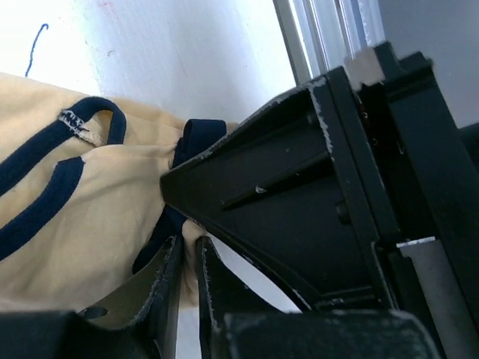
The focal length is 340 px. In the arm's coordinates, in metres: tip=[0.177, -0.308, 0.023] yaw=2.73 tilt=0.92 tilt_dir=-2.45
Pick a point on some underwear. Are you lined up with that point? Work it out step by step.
Underwear: pixel (32, 225)
Going straight down, the gripper lands at: (187, 238)
Offset right in the image: about -0.062 m
Offset up in the image: about 0.012 m
Image right, in the arm's axes = (cos(yaw), sin(yaw)) = (cos(2.73), sin(2.73)) = (-0.916, 0.400)
Image up, in the arm's axes = (-sin(yaw), cos(yaw)) = (-0.400, -0.916)
Move = offset right * image right + offset up * image up = -0.062 * (-0.916, 0.400) + 0.012 * (-0.400, -0.916) = (0.052, -0.036) m
Goal = tip + move = (0.177, -0.308) + (0.052, -0.036) = (0.229, -0.344) m
Length of the move = sqrt(0.052^2 + (-0.036)^2) = 0.063 m
Lined up (within 0.02 m)? 0.063 >= 0.02, so no
